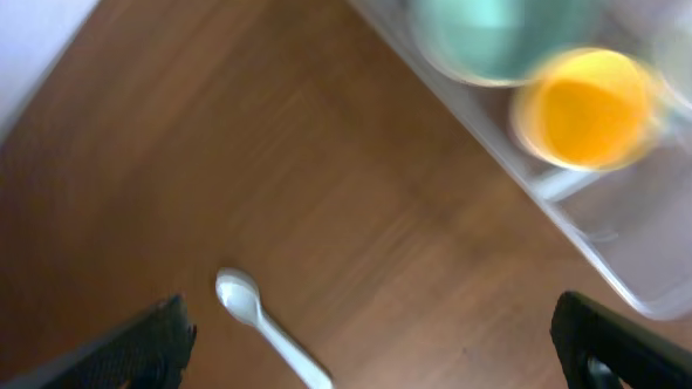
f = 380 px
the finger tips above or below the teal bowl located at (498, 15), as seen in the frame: below
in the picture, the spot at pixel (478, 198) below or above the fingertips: above
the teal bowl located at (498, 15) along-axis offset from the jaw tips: 280 millimeters
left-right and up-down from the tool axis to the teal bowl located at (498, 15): 103 millimeters to the right and 55 millimeters up
